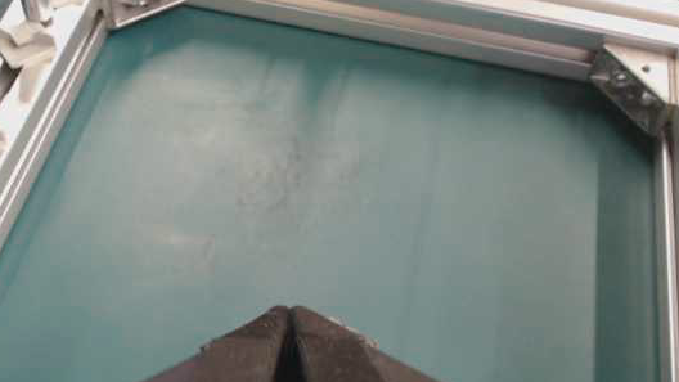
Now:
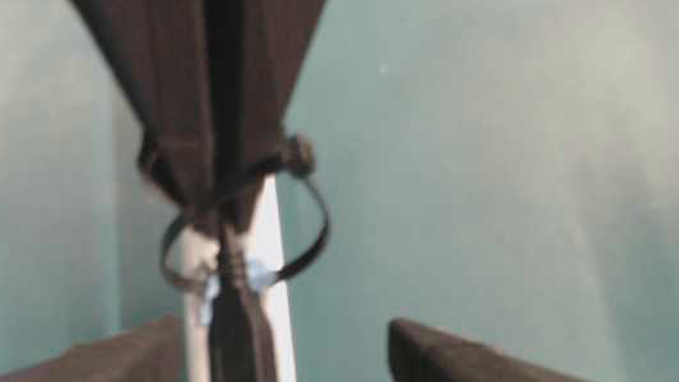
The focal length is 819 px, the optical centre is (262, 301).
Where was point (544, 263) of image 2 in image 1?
out of view
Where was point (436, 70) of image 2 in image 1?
out of view
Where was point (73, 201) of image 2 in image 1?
[551, 326]
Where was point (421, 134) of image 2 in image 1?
out of view
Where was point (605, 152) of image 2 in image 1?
out of view
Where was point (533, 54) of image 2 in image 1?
out of view
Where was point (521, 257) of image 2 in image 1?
out of view
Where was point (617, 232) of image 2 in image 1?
out of view
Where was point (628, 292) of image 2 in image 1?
out of view
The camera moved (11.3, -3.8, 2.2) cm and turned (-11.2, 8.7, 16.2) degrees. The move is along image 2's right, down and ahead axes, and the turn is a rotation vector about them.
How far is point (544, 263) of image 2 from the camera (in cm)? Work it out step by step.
Match in image 1: out of view, so can't triangulate
Estimated depth ~ 27.9 cm
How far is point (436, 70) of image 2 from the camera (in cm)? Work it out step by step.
Match in image 1: out of view, so can't triangulate
Estimated depth ~ 30.5 cm
